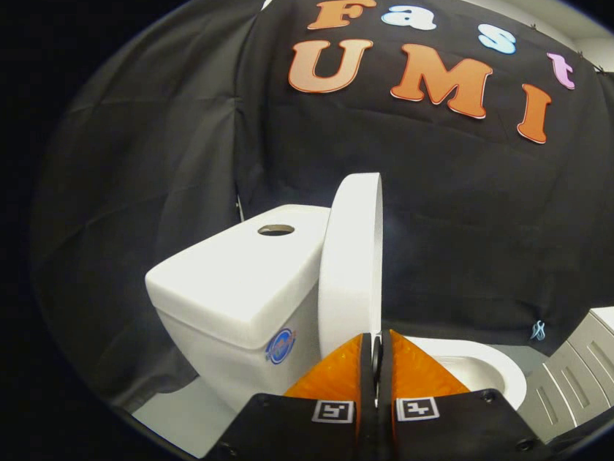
Input: What's the distance from my viewpoint to pixel (295, 162)?
Output: It's roughly 103.4 centimetres from the lens.
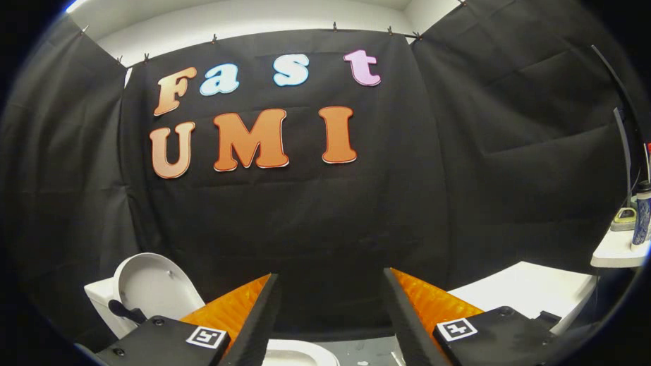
Input: What's the distance from my viewpoint to pixel (289, 143)?
Output: It's roughly 117.7 centimetres from the lens.
